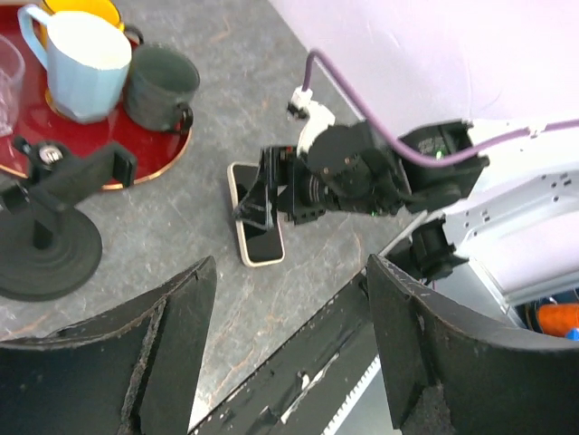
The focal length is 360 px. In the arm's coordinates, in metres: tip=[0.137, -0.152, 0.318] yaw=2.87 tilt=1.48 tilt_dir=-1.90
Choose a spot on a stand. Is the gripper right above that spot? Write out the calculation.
Stand: pixel (52, 256)
Going straight down, the gripper lands at: (139, 376)
Gap right in the picture ≈ -0.113 m
Gap up in the picture ≈ 0.101 m
Picture right, in the arm's axes = (cos(yaw), sin(yaw)) = (cos(2.87), sin(2.87)) = (-0.963, 0.268)
Picture up, in the arm's axes = (-sin(yaw), cos(yaw)) = (-0.268, -0.963)
Move = gap right × picture right + gap up × picture up = -0.113 × (-0.963, 0.268) + 0.101 × (-0.268, -0.963) = (0.082, -0.128) m
Goal = tip + move = (0.137, -0.152) + (0.082, -0.128) = (0.219, -0.280) m
Length of the move = √(0.082² + (-0.128)²) = 0.152 m
Lined up (within 0.02 m)? 0.152 ≥ 0.02, so no
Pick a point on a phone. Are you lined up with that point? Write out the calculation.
Phone: pixel (263, 246)
Going straight down, the gripper lands at: (139, 376)
Gap right in the picture ≈ 0.126 m
Gap up in the picture ≈ 0.179 m
Picture right, in the arm's axes = (cos(yaw), sin(yaw)) = (cos(2.87), sin(2.87)) = (-0.963, 0.268)
Picture up, in the arm's axes = (-sin(yaw), cos(yaw)) = (-0.268, -0.963)
Move = gap right × picture right + gap up × picture up = 0.126 × (-0.963, 0.268) + 0.179 × (-0.268, -0.963) = (-0.169, -0.139) m
Goal = tip + move = (0.137, -0.152) + (-0.169, -0.139) = (-0.032, -0.291) m
Length of the move = √((-0.169)² + (-0.139)²) = 0.219 m
Lined up (within 0.02 m)? 0.219 ≥ 0.02, so no
